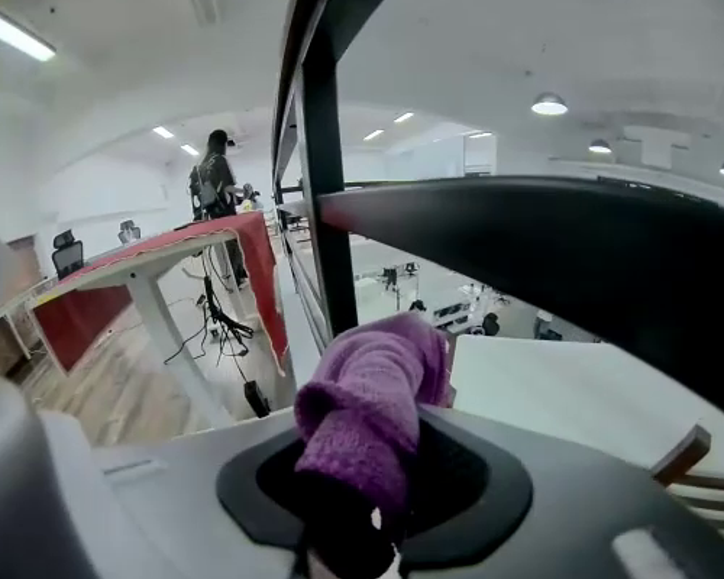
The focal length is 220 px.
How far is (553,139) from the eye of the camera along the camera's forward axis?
396.4 cm

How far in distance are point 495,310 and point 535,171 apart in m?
4.240

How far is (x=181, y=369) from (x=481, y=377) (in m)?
2.341

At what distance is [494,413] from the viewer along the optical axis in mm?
1771

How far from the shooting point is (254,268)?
453mm

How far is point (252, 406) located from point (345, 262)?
475 mm

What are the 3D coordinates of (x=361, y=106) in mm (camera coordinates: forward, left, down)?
(2539, 49, -2569)

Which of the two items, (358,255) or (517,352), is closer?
(517,352)

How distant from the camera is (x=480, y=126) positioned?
3.276 m

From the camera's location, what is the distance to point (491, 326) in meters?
3.914

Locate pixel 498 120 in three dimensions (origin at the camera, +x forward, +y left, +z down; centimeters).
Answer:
(328.7, -271.1, -348.4)

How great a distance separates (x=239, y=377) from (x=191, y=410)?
0.302 metres

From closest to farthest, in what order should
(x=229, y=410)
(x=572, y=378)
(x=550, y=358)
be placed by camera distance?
(x=229, y=410) → (x=572, y=378) → (x=550, y=358)

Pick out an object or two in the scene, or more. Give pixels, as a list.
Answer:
- cloth (375, 404)

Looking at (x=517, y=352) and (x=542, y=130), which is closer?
(x=517, y=352)

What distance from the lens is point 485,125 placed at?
3281 millimetres

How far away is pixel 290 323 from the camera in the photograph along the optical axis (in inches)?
52.76

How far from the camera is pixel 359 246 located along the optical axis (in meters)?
3.090
